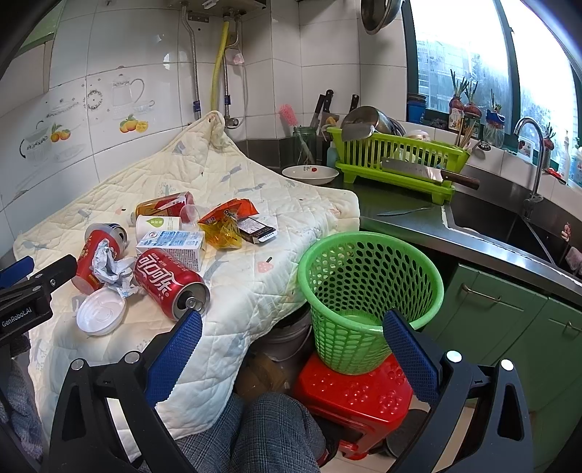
Q: If I'm looking through this camera, how far away is the point at column 371, row 338?
(a) 1.153 metres (b) 2.251 metres (c) 0.302 metres (d) 0.590 metres
A: c
Q: How far from the point at column 417, row 136 is the point at column 237, row 104?
(a) 1.073 metres (b) 0.700 metres
A: b
Q: For the log: distance between the point at column 320, row 170 and the point at column 242, row 263?
(a) 0.348 metres (b) 0.541 metres (c) 0.223 metres
A: b
Q: How far off is the point at column 242, row 263 from whoever took this picture?
(a) 0.344 metres (b) 0.651 metres
A: a
Q: I want to know how far the point at column 320, row 170 is from the camera.
(a) 0.756 metres (b) 1.100 metres
A: a
Q: How far off is the point at column 232, row 302 from whoever took this picture?
(a) 0.283 metres (b) 0.066 metres (c) 0.136 metres
A: a
Q: Estimate depth: the point at column 424, row 323.
(a) 0.271 metres (b) 0.130 metres (c) 0.565 metres
A: a
Q: the point at column 237, row 104 vs the point at column 417, row 136, which is further away
(a) the point at column 417, row 136 (b) the point at column 237, row 104
A: b
